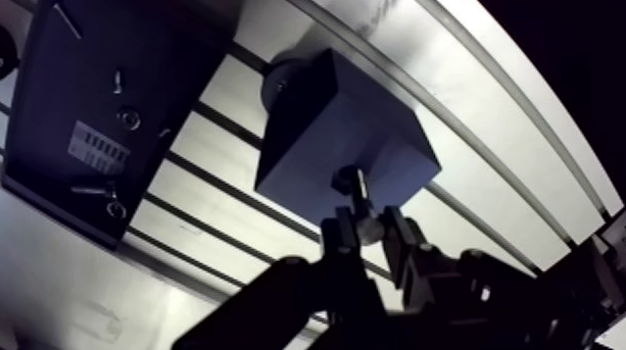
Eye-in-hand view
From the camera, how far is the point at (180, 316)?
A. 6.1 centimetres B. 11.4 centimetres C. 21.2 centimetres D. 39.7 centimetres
D.
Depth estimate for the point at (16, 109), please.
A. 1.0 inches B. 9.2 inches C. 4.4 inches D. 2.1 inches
B.
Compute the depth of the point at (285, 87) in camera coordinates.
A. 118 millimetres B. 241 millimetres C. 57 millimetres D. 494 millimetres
B.
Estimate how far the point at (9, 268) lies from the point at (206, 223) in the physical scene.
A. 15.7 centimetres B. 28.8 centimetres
B.
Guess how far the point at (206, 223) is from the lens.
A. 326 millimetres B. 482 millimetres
A.
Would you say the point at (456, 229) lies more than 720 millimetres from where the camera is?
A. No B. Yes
A.
